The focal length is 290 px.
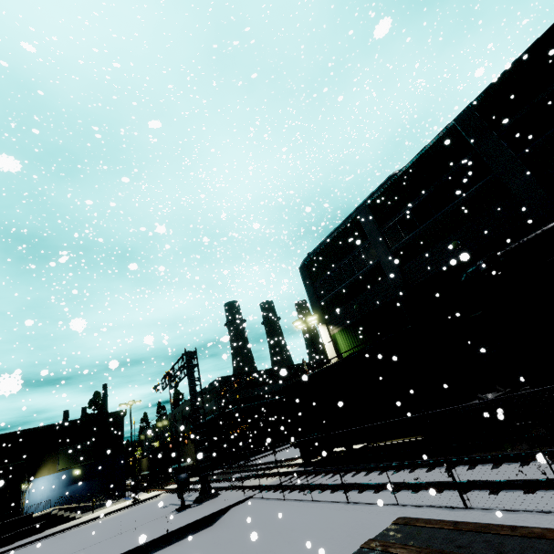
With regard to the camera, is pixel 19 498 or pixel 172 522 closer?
pixel 172 522

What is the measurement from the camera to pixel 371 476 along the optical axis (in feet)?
38.6

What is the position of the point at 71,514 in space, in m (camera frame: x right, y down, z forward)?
(-22.06, 25.62, 32.38)

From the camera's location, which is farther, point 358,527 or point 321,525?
point 321,525

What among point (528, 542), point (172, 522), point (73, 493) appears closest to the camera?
point (528, 542)

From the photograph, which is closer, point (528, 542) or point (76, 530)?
point (528, 542)

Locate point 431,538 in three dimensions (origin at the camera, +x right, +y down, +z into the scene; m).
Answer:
(1.79, 3.01, 3.37)

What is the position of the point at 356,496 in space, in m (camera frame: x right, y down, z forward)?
(2.68, 7.36, 9.81)

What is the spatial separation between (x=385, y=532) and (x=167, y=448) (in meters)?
52.8

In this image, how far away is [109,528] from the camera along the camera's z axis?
20.2 metres

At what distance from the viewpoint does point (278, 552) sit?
8373mm

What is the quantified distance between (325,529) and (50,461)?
44768 millimetres

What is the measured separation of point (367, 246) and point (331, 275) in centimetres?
417

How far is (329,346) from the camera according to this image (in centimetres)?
2377

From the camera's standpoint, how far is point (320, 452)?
688 inches

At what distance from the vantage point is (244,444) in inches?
1434

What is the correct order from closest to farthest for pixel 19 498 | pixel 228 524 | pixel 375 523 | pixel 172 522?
pixel 375 523 < pixel 228 524 < pixel 172 522 < pixel 19 498

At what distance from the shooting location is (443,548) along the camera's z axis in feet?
10.2

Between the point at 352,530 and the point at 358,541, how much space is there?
53 cm

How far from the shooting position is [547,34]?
13.0m

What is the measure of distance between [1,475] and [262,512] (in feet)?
109

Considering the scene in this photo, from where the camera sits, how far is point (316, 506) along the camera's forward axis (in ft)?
34.5

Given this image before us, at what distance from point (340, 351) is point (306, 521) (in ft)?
46.9
